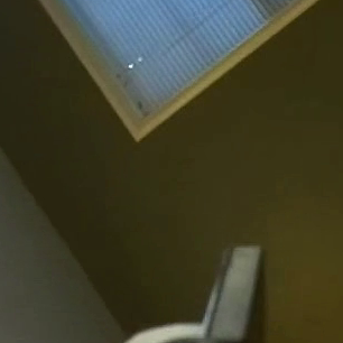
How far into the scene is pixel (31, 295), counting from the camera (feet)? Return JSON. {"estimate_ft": 9.9}
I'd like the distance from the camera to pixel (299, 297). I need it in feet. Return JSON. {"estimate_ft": 9.9}
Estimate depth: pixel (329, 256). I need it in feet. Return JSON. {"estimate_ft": 9.7}
